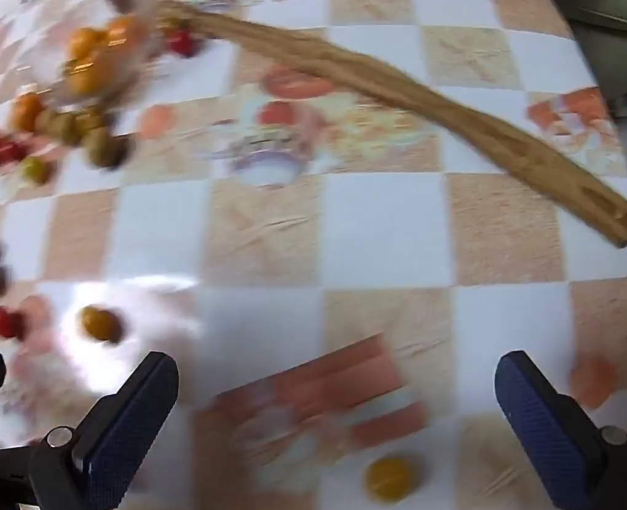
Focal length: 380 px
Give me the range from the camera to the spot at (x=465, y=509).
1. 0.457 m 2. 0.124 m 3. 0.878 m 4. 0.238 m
2.

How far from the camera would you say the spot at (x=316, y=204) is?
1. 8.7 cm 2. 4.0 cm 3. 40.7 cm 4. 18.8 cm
4.

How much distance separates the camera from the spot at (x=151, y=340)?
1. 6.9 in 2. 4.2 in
1.

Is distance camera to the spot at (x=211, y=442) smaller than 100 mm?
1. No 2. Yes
1.

